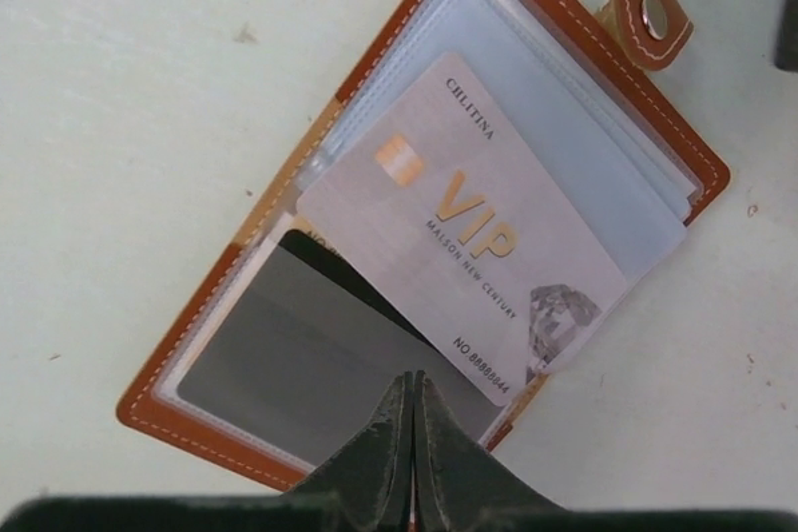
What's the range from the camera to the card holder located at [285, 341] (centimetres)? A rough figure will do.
about 15 cm

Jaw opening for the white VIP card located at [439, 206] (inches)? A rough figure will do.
about 2 in

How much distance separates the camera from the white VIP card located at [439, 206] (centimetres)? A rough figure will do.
about 15 cm

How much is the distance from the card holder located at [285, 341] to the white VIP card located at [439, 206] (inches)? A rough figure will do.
about 2 in

